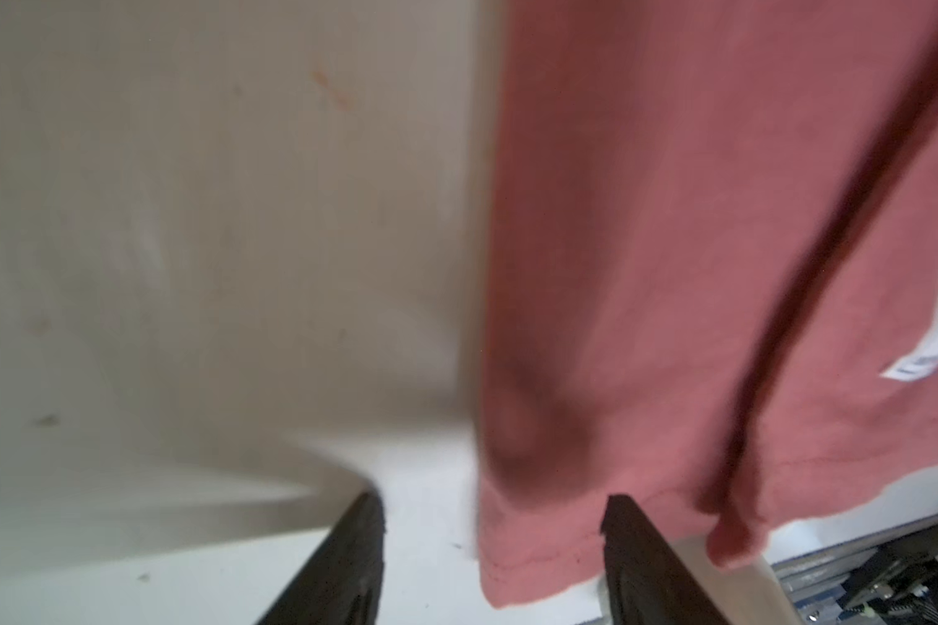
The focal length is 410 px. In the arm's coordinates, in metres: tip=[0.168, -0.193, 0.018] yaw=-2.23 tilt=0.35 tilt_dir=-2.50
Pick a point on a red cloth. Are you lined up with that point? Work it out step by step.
Red cloth: pixel (725, 53)
Going straight down, the gripper lands at: (480, 488)
Gap right in the image ≈ 0.033 m
Gap up in the image ≈ 0.089 m
Image right, in the arm's axes = (cos(yaw), sin(yaw)) = (cos(-2.23), sin(-2.23)) = (-0.612, -0.790)
Image up, in the arm's axes = (-sin(yaw), cos(yaw)) = (0.790, -0.612)
Move = gap right × image right + gap up × image up = 0.033 × (-0.612, -0.790) + 0.089 × (0.790, -0.612) = (0.050, -0.081) m
New position = tip + move = (0.168, -0.193) + (0.050, -0.081) = (0.218, -0.274) m
Distance to move = √(0.050² + (-0.081)²) = 0.095 m
Lined up (within 0.02 m)? 0.095 ≥ 0.02, so no
